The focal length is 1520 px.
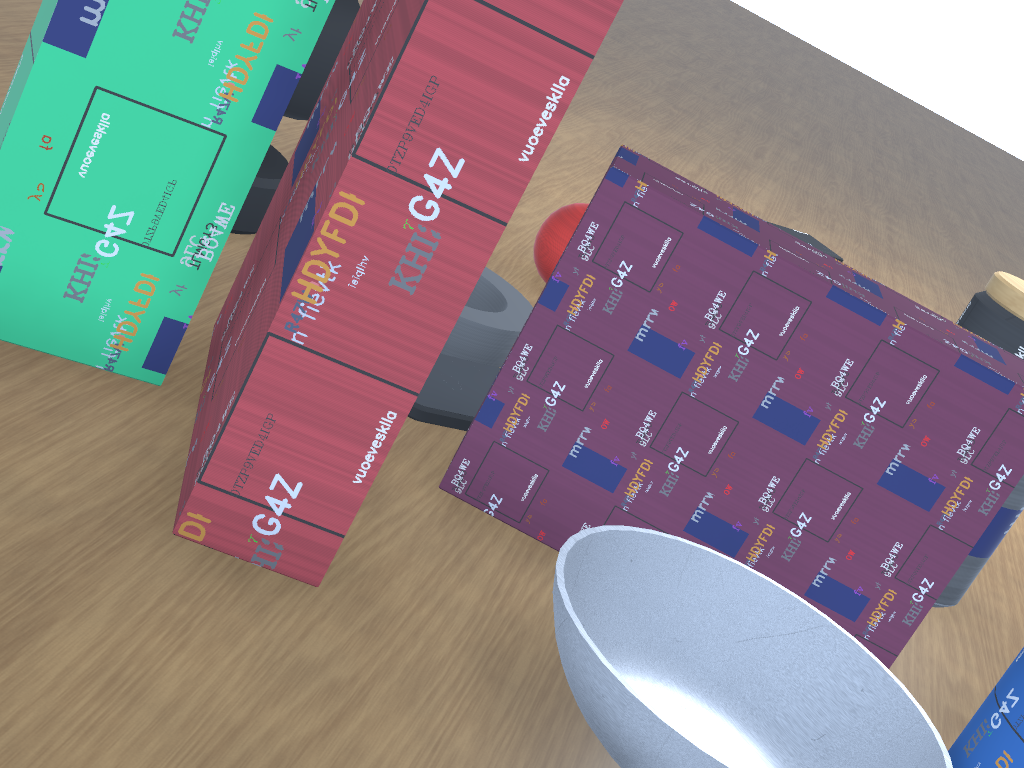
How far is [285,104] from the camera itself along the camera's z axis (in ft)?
1.925

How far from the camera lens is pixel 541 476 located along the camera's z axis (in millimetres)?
664

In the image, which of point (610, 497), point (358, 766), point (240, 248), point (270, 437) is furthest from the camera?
point (240, 248)

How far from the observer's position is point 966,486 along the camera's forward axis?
63.9 centimetres

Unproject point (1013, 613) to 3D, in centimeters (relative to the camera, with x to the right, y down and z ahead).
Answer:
(29.6, 13.5, 89.9)

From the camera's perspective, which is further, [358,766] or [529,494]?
[529,494]

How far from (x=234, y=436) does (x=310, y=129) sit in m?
0.179

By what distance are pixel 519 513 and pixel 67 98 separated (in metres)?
0.257

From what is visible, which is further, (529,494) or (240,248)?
(240,248)

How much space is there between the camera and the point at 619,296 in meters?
0.635

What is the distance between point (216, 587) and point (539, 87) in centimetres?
20.0

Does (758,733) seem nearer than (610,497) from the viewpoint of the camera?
Yes

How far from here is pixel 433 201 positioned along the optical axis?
0.494 meters

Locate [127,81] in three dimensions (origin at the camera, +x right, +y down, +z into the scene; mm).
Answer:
(-143, -112, 565)

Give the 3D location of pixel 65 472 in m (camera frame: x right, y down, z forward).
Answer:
(-0.158, 0.031, 0.538)

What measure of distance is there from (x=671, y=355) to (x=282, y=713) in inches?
9.60

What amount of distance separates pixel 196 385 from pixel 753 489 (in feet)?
0.793

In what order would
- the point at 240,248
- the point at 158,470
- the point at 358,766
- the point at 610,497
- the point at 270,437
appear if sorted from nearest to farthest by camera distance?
the point at 358,766 < the point at 270,437 < the point at 158,470 < the point at 610,497 < the point at 240,248

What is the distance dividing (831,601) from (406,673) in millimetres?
221

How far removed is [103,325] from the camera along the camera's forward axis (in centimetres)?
60.9

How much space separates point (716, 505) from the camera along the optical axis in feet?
2.155

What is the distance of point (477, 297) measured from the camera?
90.1 centimetres

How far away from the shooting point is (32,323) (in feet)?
1.968
